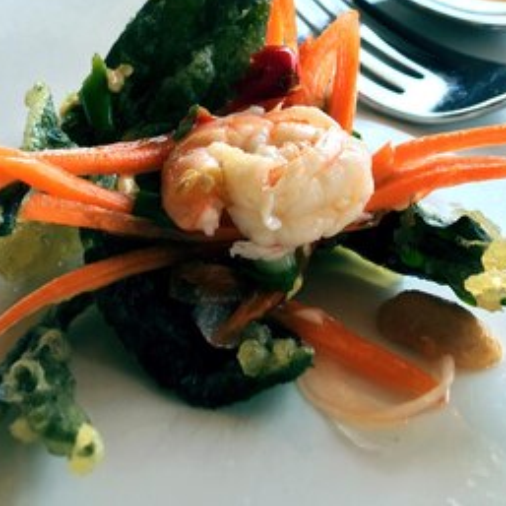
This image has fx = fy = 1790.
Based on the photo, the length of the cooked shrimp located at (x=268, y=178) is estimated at 35 mm.
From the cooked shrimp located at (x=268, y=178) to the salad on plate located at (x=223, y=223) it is 15 mm.
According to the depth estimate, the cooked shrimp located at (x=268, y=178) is 296 mm from the camera.
